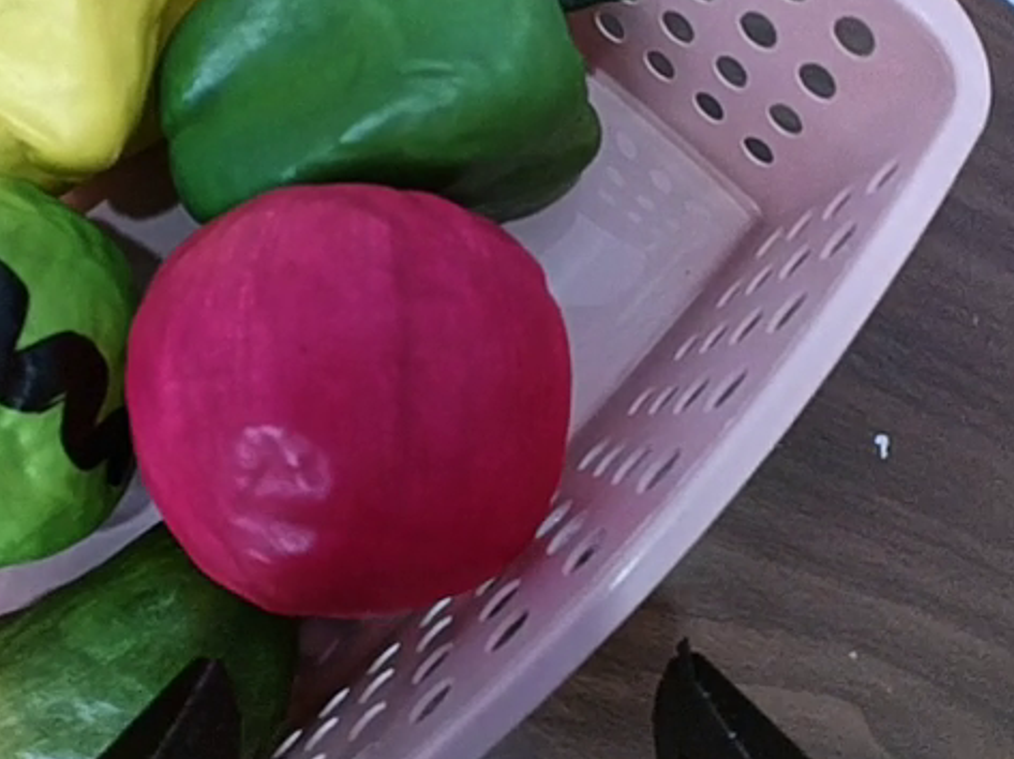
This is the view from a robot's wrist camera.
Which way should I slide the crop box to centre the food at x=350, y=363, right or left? Left
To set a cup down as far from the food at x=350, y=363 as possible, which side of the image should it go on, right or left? Right
